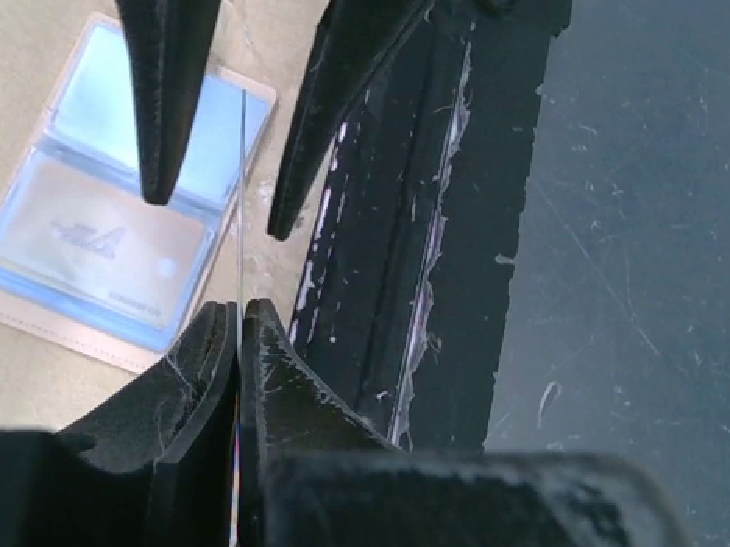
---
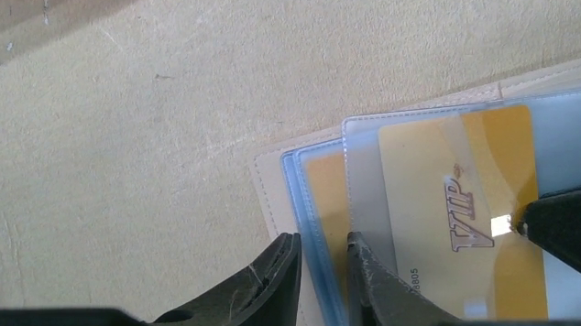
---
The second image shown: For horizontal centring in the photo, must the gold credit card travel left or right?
left
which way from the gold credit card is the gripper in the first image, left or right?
right
